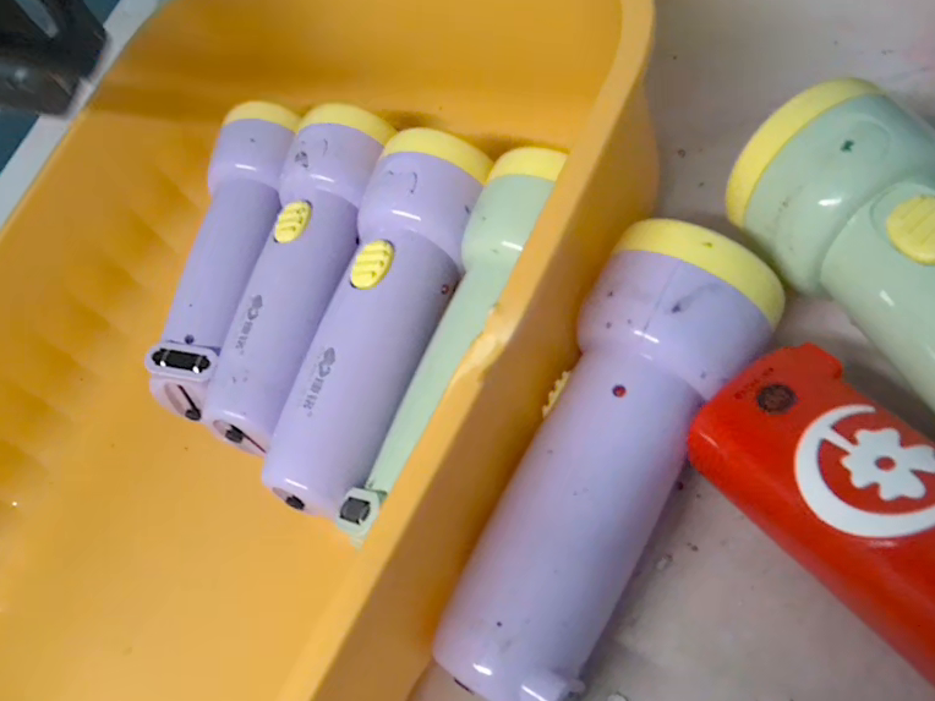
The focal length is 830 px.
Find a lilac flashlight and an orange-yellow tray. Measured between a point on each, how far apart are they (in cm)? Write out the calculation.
Lilac flashlight: pixel (684, 304), depth ≈ 20.1 cm
Orange-yellow tray: pixel (64, 651), depth ≈ 31.9 cm
Gap in the image plane ≈ 22.2 cm
Depth gap = 31.9 − 20.1 = 11.8 cm
Straight-line distance = √(gap in the image plane² + depth gap²) = √(22.2² + 11.8²) = 25.1 cm
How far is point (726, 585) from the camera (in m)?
0.210
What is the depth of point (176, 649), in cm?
29.0
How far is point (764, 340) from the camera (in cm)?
20.6
